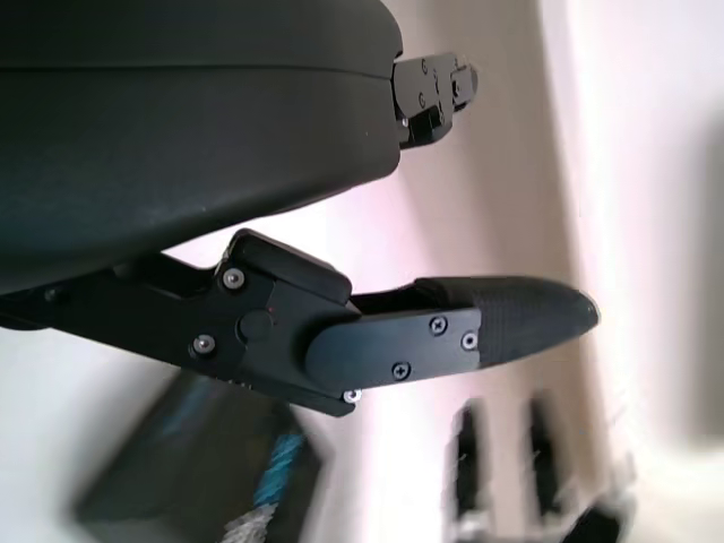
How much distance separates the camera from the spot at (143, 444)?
6.5 in.
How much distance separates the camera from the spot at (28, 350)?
5.6 in.
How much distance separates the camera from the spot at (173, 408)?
7.0 in.
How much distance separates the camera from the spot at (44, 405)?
5.6 in.
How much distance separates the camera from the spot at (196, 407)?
7.0 in.
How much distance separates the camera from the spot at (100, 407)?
6.3 in.
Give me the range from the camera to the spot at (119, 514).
5.7 in.
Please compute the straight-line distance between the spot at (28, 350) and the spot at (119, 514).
2.4 in.
